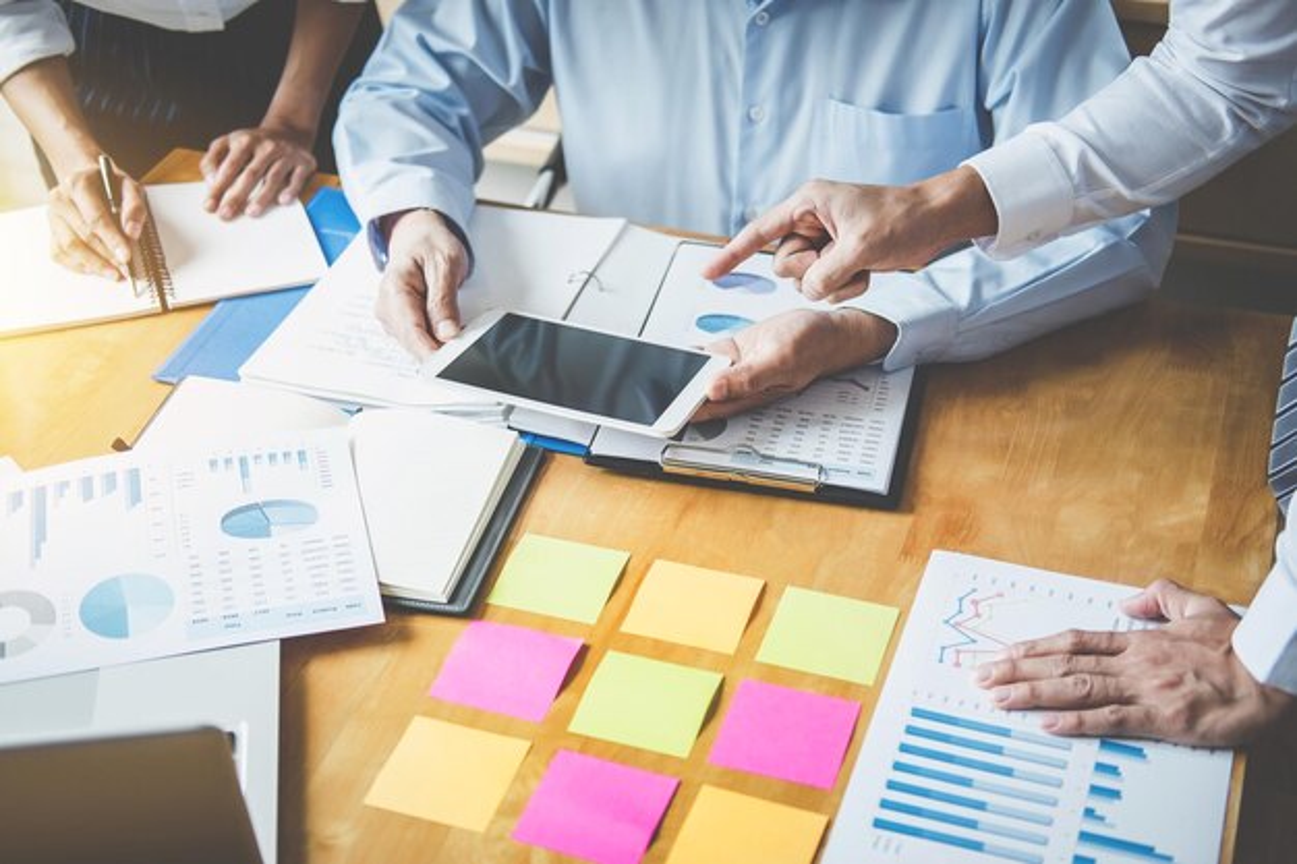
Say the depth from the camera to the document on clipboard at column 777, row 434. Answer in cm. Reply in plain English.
About 150 centimetres.
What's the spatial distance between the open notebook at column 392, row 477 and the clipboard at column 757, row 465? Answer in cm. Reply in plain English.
The distance is about 25 centimetres.
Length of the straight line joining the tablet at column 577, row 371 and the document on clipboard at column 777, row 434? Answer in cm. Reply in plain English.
approx 15 centimetres
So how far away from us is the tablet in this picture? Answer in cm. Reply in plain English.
Close to 151 centimetres.
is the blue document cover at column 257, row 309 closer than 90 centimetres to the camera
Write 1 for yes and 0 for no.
0
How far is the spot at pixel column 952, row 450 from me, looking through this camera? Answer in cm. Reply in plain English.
It's 150 centimetres away.
